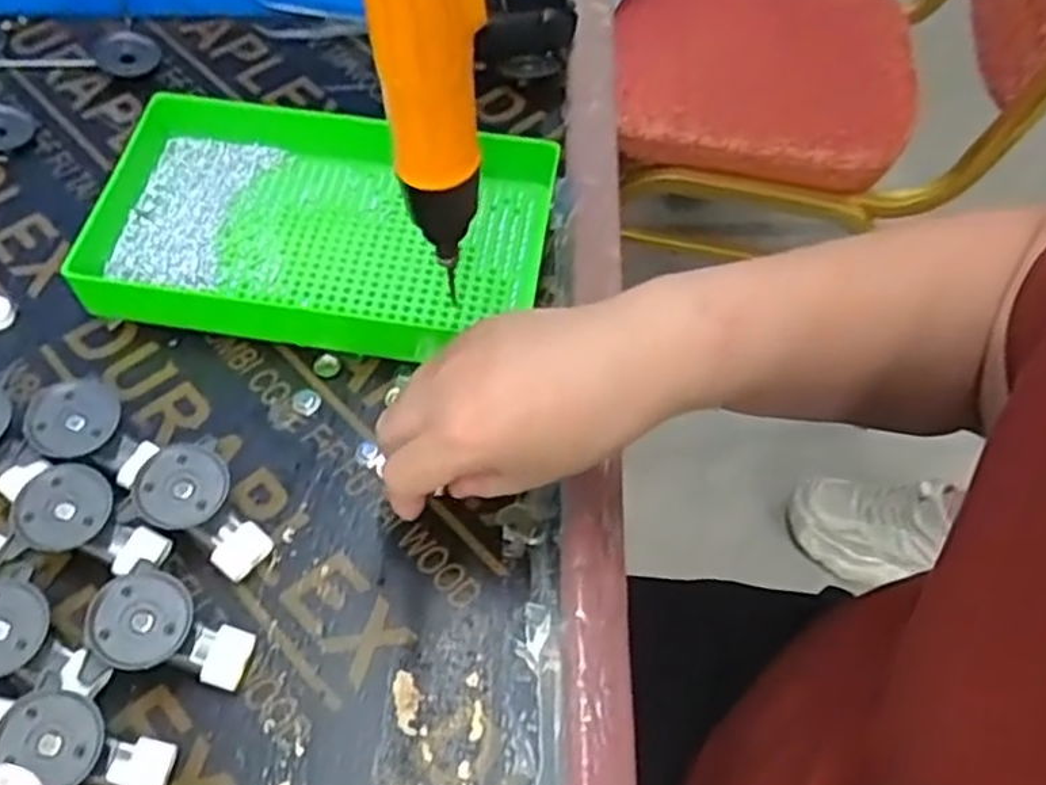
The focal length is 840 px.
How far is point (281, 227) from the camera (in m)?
0.461
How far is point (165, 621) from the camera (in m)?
0.355
